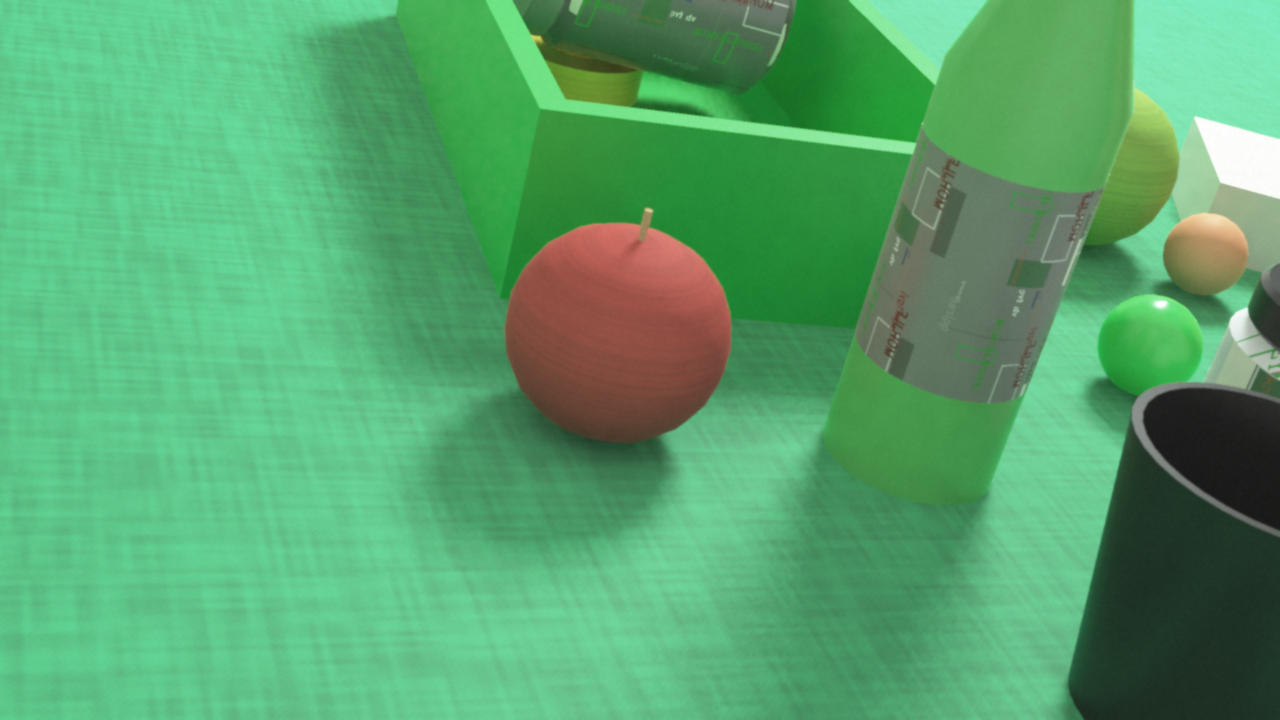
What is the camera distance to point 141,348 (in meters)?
0.543

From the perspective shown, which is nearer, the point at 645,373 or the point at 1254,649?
the point at 1254,649

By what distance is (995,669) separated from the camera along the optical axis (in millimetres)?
497

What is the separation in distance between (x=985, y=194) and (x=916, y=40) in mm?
557

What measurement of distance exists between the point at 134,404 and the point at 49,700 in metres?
0.133

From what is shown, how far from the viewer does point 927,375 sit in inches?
21.62

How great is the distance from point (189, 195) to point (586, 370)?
20.7 centimetres

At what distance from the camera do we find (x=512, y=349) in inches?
21.22

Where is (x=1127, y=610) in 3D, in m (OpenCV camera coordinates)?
(0.130, 0.067, 0.461)

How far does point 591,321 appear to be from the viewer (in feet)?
1.699

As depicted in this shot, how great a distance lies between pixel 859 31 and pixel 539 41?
0.151 m

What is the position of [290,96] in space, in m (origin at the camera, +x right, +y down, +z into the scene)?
(-0.152, -0.115, 0.751)

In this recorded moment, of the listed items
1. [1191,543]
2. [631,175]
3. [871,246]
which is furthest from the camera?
[871,246]

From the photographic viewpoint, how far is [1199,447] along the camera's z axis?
496mm

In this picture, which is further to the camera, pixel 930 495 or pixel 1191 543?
pixel 930 495

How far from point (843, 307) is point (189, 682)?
0.329m

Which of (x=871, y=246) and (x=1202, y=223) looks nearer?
(x=871, y=246)

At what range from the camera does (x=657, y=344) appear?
1.704ft

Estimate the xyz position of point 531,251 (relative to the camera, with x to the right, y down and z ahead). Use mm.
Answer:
(-39, -39, 622)

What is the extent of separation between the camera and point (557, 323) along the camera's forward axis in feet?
1.711

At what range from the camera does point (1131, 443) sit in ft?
1.497

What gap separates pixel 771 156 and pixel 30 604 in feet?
1.022

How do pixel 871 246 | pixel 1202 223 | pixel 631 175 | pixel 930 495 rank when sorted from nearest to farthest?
pixel 930 495 < pixel 631 175 < pixel 871 246 < pixel 1202 223
